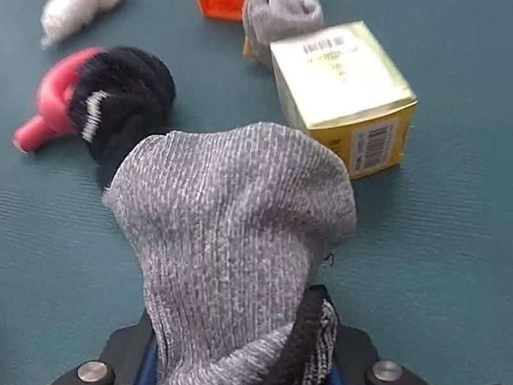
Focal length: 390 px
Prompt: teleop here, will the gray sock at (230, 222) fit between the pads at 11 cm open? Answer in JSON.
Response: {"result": true}

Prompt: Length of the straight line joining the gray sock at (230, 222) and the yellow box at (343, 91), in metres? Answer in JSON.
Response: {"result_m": 0.076}

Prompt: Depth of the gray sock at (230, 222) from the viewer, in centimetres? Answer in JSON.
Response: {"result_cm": 9.7}

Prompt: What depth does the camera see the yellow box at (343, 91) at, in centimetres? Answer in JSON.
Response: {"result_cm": 14.2}

